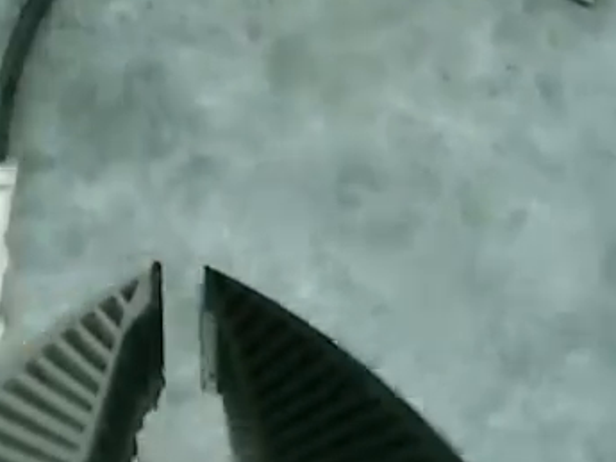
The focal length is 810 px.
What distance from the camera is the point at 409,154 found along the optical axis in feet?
0.474

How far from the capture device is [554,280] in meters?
0.166

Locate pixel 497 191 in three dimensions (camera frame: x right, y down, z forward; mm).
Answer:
(34, -7, 152)

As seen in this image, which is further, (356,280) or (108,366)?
(356,280)

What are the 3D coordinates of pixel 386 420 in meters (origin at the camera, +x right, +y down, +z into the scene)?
(0.009, 0.022, 0.099)

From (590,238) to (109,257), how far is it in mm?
91

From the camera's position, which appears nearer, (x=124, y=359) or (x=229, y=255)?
(x=124, y=359)

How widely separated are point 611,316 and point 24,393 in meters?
0.122

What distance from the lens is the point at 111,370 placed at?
10.3cm

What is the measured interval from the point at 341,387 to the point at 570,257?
0.077m

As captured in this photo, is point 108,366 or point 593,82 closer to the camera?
point 108,366

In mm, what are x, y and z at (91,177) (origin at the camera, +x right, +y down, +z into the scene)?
(-37, -9, 138)

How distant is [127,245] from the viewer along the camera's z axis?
0.146 meters

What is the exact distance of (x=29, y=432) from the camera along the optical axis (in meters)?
0.092

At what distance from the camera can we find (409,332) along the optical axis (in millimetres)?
168

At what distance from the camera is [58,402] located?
0.097 metres

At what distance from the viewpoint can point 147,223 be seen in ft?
0.474

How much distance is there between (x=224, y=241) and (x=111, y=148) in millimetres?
27

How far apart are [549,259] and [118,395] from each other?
93mm

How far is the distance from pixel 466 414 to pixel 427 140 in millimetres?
69

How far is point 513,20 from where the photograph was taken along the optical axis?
0.440 ft
